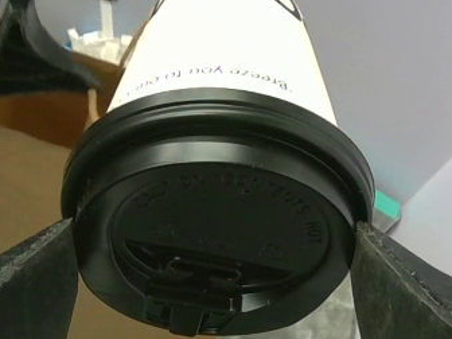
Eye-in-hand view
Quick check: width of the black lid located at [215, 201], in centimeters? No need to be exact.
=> Around 8 cm.
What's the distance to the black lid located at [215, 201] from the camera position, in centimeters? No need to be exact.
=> Around 13 cm.
